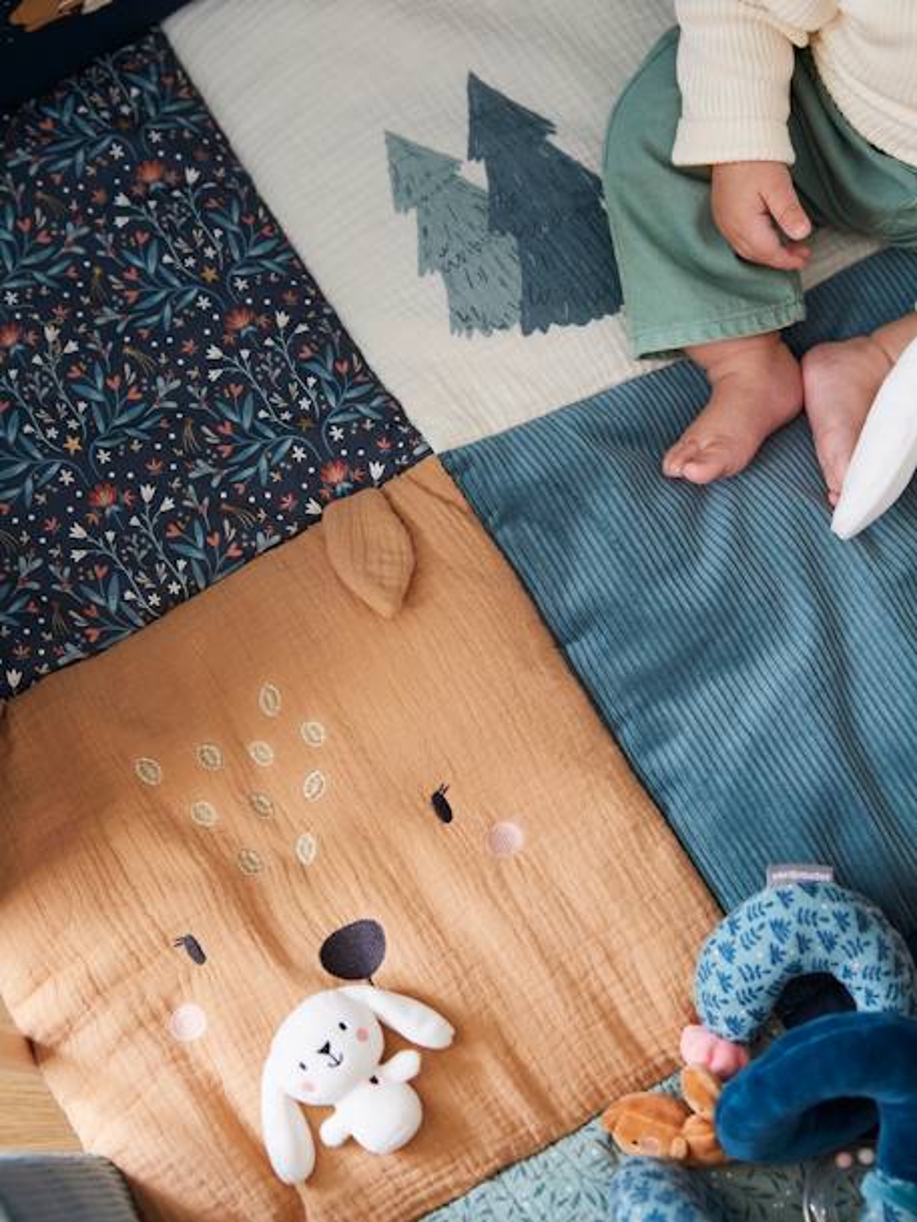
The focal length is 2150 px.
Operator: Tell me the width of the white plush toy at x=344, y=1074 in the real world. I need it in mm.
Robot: 111 millimetres
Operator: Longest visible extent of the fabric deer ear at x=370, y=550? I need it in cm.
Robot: 8.8 centimetres
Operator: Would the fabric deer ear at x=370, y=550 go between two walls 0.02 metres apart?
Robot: nope
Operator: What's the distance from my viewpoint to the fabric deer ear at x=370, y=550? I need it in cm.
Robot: 149.3 centimetres
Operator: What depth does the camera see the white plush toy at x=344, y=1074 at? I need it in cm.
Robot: 136.3 centimetres
